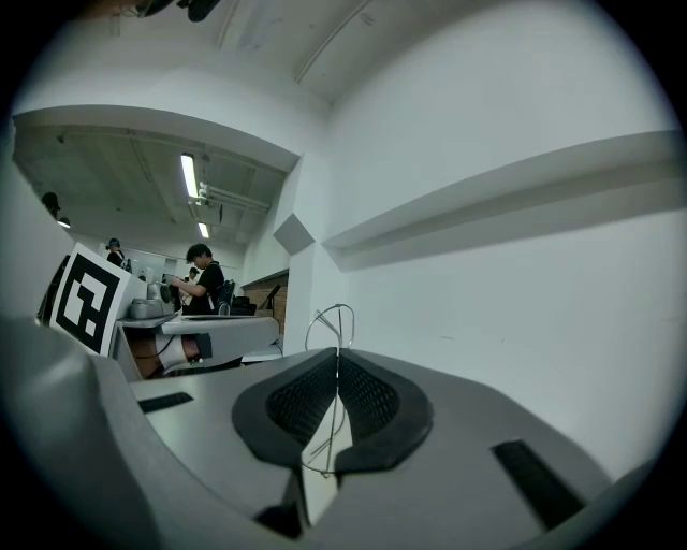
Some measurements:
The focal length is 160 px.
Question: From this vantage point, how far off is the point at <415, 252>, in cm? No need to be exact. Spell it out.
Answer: sixty centimetres

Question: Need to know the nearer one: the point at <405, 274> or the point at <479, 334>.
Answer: the point at <479, 334>

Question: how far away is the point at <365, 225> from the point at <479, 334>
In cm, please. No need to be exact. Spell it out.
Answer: fifty-seven centimetres

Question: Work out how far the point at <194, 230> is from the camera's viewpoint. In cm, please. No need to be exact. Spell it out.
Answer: four hundred sixteen centimetres

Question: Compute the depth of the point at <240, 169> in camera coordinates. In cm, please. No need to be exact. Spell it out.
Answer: two hundred thirty-seven centimetres

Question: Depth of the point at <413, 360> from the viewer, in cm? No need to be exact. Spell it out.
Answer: fifty-three centimetres

